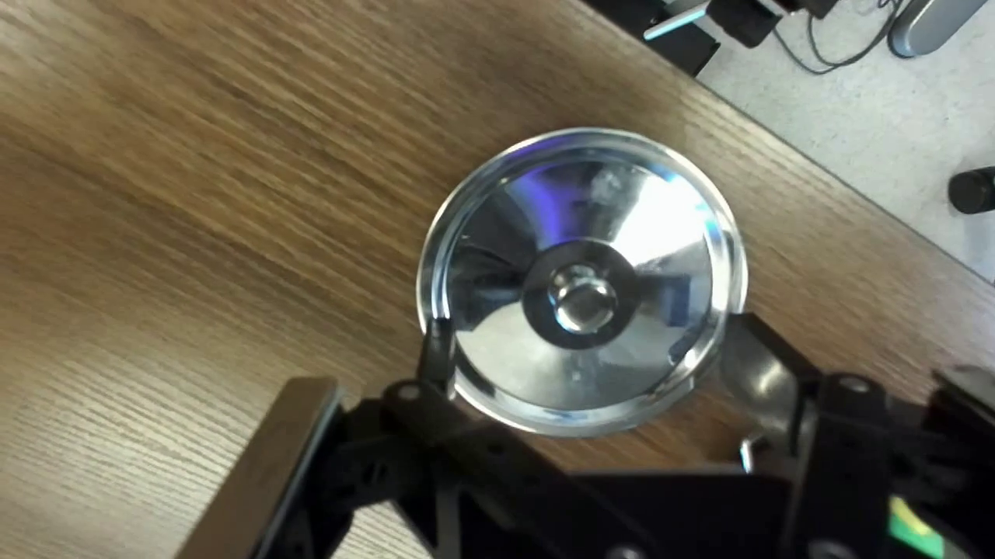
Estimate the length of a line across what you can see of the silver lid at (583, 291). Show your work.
Physical span ≈ 9.4 cm
Endpoints: (544, 134), (618, 430)
Apparent span = √((618 − 544)² + (430 − 134)²) = 305 px
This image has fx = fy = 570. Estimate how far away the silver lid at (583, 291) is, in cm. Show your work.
Depth = focal length × physical span ÷ apparent span = 570 × 9.4 ÷ 305 = 17.6 cm
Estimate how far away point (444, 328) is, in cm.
14.9
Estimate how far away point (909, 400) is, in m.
0.184
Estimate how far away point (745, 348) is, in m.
0.153
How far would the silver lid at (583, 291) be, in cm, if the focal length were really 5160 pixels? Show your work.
Depth = focal length × physical span ÷ apparent span = 5160 × 9.4 ÷ 305 = 159.0 cm
